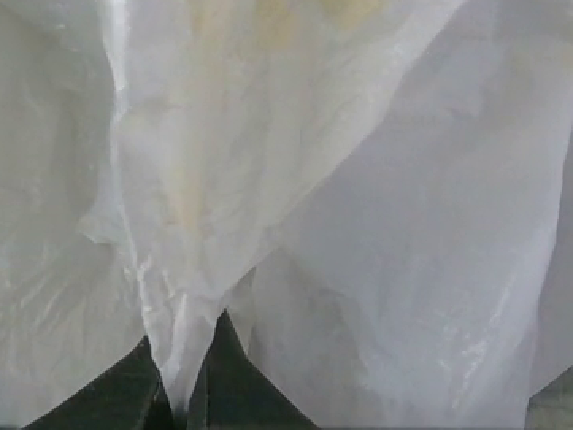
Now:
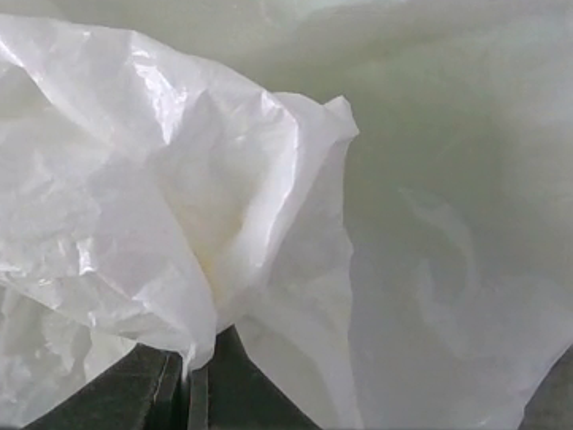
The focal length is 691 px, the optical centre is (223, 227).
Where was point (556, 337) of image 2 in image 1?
out of view
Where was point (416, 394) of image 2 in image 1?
[398, 382]
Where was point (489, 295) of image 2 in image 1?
[492, 246]
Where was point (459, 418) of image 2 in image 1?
[455, 406]
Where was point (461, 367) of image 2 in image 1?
[455, 341]
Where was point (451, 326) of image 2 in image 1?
[441, 289]
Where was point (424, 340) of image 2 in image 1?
[405, 310]
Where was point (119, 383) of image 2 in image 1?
on the gripper
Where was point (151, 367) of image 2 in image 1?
on the gripper
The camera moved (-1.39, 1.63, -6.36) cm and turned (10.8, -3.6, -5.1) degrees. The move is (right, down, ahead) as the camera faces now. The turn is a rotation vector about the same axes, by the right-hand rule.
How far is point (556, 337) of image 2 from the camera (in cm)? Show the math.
Match in image 1: out of view, so can't triangulate
Depth by eye ≈ 19.5 cm
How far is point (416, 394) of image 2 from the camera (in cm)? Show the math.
Match in image 1: (398, 382)
Lens distortion: small
Without the rotation = (398, 382) rotated by (-10.8, 3.6, 5.1) degrees = (437, 550)
Shift in y = 550 - 394 = 156 px
Pixels from centre = 550 - 227 = 323 px
Depth = (focal length × move down - pixels from centre × move ahead) / shift = (691 × 1.63 - 323 × (-6.36)) / 156 = (1126.33 - (-2054.28)) / 156 = 3180.61 / 156 = 20.4 cm
